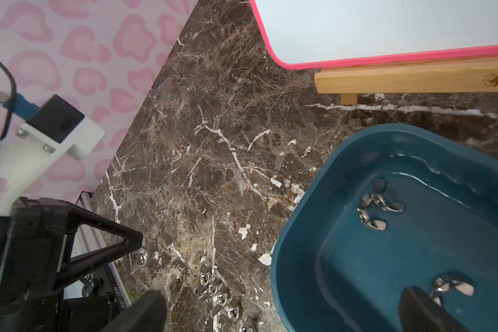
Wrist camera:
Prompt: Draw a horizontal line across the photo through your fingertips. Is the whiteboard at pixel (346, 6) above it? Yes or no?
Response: Yes

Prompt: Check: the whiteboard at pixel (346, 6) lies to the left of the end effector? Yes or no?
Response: No

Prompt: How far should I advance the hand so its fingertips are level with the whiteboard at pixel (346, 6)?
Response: 16.6cm

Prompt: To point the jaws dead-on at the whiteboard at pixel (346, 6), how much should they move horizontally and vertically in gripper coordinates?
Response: Right: 5.4cm, up: 10.8cm

